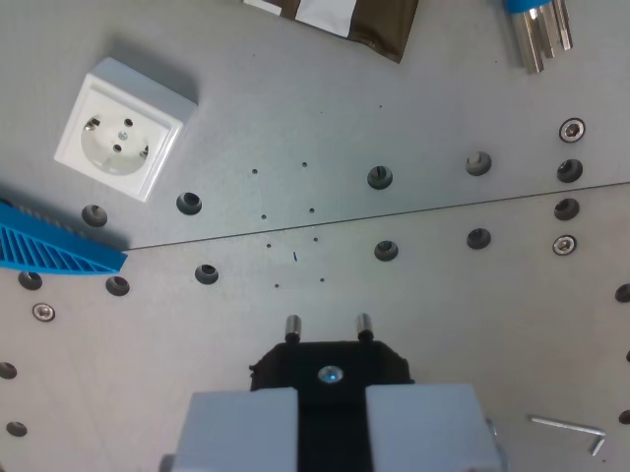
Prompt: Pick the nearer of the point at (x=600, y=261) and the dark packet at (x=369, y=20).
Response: dark packet at (x=369, y=20)

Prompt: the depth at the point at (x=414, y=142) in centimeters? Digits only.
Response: 41.9

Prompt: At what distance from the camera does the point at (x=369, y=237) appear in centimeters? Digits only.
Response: 45.1

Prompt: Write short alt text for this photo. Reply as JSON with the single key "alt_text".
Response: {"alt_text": "Top-down view from a gripper over a grey surface dotted with holes, with several objects lying around the edges."}

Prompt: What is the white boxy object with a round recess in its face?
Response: A power socket

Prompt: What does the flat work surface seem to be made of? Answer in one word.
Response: Metal

